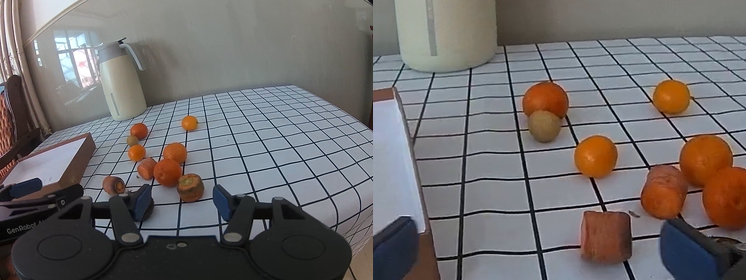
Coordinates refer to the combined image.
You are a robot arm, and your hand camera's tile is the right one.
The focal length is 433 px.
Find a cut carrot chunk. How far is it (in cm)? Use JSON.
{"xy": [605, 236], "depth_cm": 22.2}
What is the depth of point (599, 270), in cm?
23.0
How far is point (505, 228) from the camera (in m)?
0.27
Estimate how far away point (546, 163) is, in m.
0.34
